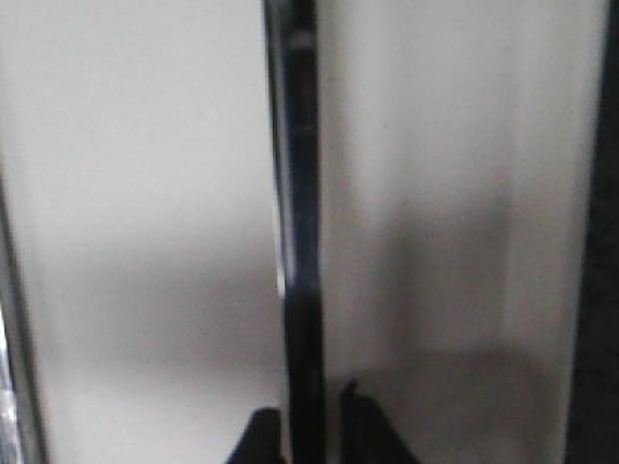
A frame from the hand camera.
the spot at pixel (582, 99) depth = 10.8cm
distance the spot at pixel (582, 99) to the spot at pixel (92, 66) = 7.6cm
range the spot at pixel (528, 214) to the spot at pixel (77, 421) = 8.8cm
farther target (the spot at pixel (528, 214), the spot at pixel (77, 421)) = The spot at pixel (77, 421)
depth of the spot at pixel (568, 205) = 11.2cm
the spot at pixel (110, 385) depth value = 13.3cm
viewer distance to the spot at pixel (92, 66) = 12.0cm
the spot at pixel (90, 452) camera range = 13.7cm
